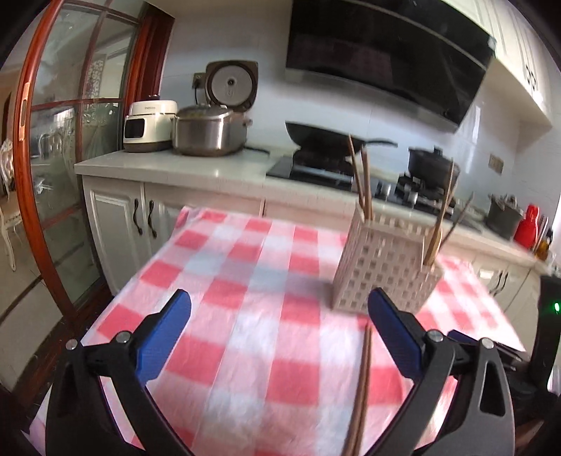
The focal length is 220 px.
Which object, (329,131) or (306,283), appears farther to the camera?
(329,131)

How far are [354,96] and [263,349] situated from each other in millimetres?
1078

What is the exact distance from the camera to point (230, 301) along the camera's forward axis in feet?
0.956

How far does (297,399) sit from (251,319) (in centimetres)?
12.3

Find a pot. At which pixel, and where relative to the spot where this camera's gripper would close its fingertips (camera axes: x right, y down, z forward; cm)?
(433, 161), offset (55.6, -28.5, 47.8)

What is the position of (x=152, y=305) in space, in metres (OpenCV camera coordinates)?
(-0.177, 0.103, 0.251)

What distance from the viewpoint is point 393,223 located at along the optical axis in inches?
11.81

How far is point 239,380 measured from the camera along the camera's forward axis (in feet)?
0.616

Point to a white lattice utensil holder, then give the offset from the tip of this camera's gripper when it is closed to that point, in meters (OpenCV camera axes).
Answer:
(382, 267), offset (0.132, 0.011, 0.122)

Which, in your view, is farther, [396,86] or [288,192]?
[396,86]

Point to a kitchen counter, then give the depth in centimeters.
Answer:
(168, 168), 53.1 centimeters

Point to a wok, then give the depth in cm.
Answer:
(323, 137), 62.5 cm

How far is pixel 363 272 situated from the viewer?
0.853 feet

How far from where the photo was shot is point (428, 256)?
10.19 inches

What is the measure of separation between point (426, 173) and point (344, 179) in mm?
337

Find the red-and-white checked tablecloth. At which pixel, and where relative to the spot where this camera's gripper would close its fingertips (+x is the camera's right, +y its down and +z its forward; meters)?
(245, 316), offset (-0.045, 0.079, 0.142)

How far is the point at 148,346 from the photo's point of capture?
6.3cm

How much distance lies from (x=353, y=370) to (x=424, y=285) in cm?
15.0

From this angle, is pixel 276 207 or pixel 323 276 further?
pixel 276 207

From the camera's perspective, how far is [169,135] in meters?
0.763

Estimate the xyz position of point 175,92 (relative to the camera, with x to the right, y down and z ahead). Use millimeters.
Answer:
(-582, -777, 924)

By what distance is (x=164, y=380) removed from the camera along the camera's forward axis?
0.165 metres
